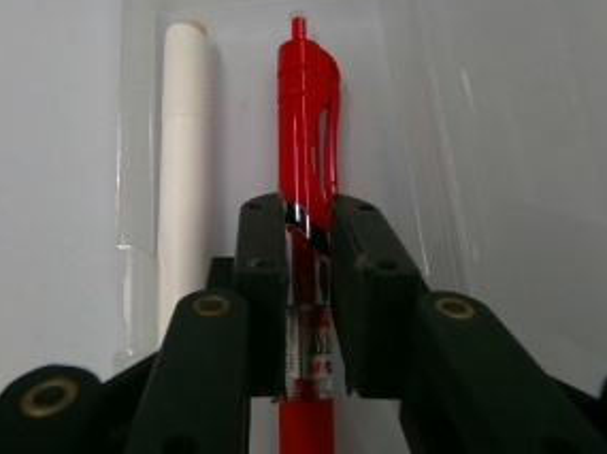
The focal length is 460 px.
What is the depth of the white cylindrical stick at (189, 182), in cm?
11.5
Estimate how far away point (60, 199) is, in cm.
12.5
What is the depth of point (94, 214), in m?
0.123
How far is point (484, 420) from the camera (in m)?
0.048
